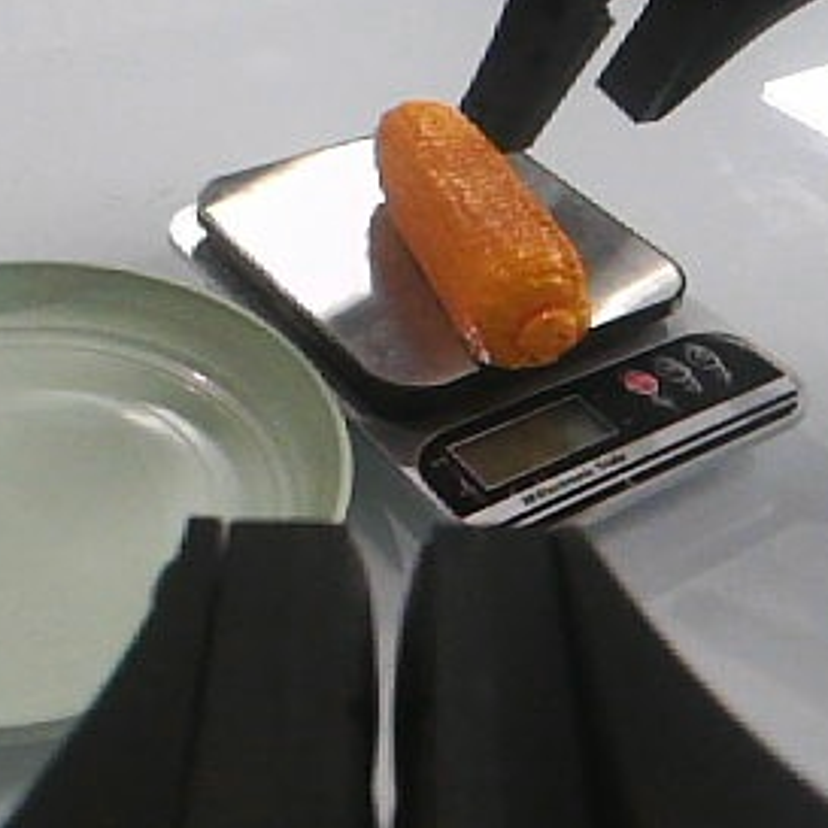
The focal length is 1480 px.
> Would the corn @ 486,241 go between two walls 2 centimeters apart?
no
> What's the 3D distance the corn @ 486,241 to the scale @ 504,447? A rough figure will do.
around 6 centimeters
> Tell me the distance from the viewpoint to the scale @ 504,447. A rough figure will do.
around 46 centimeters
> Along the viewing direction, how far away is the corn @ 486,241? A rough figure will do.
around 46 centimeters
